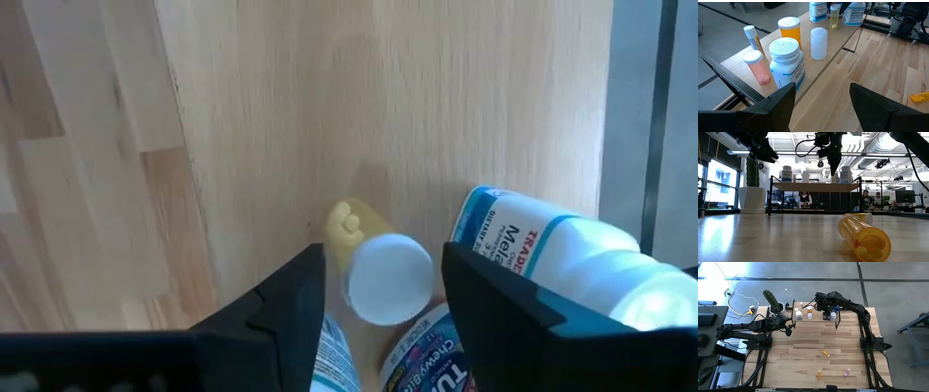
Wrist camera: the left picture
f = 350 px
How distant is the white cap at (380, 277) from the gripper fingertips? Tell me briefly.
From the fingertips, the distance to the white cap at (380, 277) comes to 12 millimeters.
